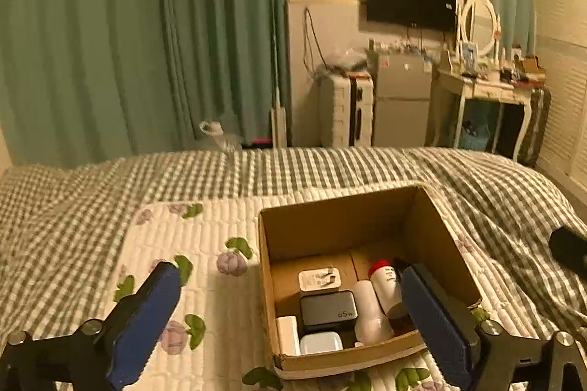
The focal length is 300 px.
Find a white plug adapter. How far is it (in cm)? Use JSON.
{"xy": [319, 279], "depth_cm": 33.7}
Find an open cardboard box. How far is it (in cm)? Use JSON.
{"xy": [341, 216], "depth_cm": 37.9}
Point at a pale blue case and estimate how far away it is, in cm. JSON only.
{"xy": [321, 342], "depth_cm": 30.0}
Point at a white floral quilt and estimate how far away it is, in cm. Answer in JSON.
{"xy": [215, 385], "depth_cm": 26.3}
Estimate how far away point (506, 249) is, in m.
0.357
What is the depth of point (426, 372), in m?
0.272
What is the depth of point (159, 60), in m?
1.817
